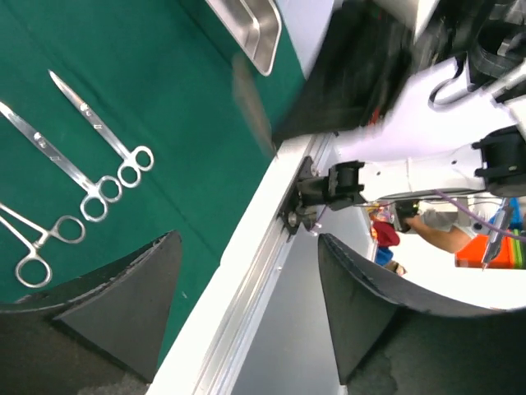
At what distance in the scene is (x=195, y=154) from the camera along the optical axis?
0.452 metres

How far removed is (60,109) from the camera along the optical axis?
1.003 ft

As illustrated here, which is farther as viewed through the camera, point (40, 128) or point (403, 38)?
point (40, 128)

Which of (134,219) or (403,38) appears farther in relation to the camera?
(134,219)

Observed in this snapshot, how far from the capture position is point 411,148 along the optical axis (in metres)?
0.856

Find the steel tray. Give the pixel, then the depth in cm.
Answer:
(256, 34), 59.5 cm

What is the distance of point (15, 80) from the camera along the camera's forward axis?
277mm

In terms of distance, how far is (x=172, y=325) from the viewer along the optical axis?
395 mm

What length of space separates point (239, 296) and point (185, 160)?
0.746 feet

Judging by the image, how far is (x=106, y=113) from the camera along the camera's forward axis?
1.132 ft

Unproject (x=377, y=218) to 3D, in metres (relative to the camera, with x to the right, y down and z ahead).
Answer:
(0.461, 0.069, 1.288)

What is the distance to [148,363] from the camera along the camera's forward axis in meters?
0.109

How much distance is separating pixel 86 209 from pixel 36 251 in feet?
0.190

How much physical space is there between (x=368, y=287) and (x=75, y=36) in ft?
1.224

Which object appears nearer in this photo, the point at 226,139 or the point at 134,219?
the point at 134,219

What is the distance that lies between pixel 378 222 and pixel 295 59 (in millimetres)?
817

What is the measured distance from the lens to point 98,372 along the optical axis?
0.249ft

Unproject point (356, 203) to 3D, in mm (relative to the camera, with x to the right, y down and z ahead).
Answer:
(179, 5, 610)
